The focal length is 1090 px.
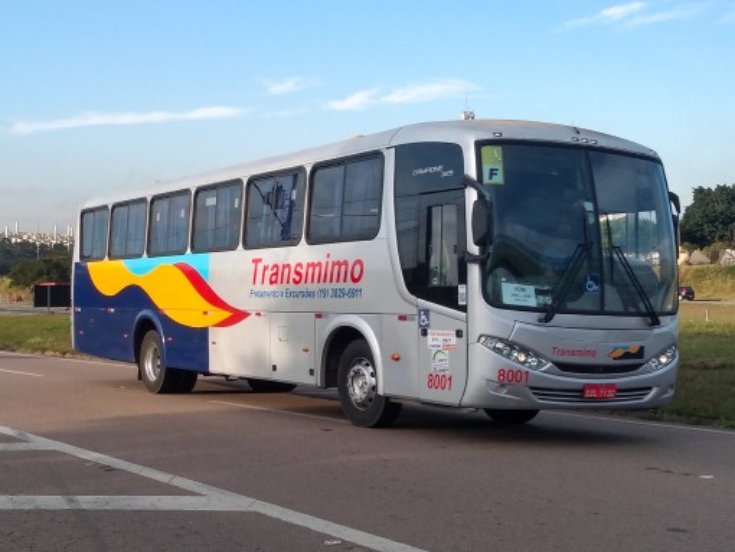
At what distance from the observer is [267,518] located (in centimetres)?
807

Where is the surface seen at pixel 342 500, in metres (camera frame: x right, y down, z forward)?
(-0.20, 1.79, 8.72)

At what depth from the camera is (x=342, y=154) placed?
14.0m

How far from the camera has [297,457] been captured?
1100 centimetres

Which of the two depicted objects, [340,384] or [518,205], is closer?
[518,205]

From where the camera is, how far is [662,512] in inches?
326

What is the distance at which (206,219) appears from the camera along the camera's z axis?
1734 cm

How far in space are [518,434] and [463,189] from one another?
3213 mm

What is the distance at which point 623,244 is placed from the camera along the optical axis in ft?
39.0

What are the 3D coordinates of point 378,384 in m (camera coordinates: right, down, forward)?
(0.13, 1.27, 12.82)

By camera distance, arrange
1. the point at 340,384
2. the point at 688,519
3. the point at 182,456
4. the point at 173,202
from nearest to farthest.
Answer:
the point at 688,519
the point at 182,456
the point at 340,384
the point at 173,202

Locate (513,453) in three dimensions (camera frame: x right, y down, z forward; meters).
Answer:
(1.52, 1.84, 11.38)

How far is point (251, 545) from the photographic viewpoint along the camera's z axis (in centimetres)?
724

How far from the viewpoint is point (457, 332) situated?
11.7m

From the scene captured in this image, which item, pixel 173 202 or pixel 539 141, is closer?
pixel 539 141

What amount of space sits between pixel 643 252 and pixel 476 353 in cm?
228

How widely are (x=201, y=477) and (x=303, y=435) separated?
303cm

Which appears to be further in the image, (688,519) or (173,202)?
(173,202)

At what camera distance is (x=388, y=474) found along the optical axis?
9930 millimetres

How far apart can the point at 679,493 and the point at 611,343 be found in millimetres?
2799

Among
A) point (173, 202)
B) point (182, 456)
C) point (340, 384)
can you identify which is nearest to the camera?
point (182, 456)

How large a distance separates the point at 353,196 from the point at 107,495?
5.76m

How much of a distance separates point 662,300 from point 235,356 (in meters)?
6.71
